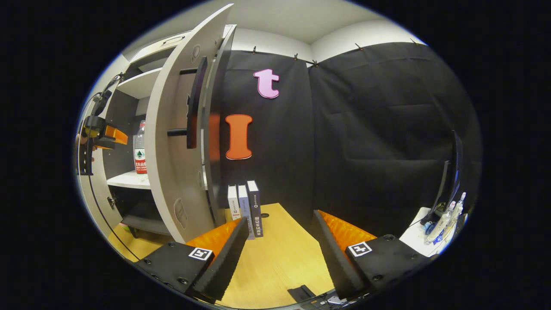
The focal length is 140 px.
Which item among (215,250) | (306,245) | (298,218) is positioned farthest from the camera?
(298,218)

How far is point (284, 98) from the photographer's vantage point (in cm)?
90.3

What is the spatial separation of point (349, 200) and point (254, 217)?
621 mm

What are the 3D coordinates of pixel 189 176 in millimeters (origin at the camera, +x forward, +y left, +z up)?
(222, 166, -38)

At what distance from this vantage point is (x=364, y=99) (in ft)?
2.080

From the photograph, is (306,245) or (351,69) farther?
(351,69)

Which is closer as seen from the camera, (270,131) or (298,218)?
(270,131)

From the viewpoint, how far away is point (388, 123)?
538mm

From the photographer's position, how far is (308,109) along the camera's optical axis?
97.1 cm

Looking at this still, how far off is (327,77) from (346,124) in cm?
47.3

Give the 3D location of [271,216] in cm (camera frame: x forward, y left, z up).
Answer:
(76.9, 3.3, -40.2)

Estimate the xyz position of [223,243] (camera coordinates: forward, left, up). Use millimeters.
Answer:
(83, 42, -77)

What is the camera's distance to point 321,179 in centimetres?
97.7

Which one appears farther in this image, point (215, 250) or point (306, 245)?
point (306, 245)

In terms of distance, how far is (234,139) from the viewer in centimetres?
81.1

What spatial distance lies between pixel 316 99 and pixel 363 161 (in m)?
0.644

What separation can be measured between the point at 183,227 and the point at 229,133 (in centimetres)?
74.3

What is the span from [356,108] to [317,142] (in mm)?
410

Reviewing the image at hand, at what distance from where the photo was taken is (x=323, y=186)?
3.154 feet

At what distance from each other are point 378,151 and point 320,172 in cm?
46.9

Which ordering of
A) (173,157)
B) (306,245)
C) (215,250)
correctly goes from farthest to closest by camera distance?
(306,245)
(173,157)
(215,250)

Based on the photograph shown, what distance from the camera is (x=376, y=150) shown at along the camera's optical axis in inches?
24.31

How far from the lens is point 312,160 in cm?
102.2
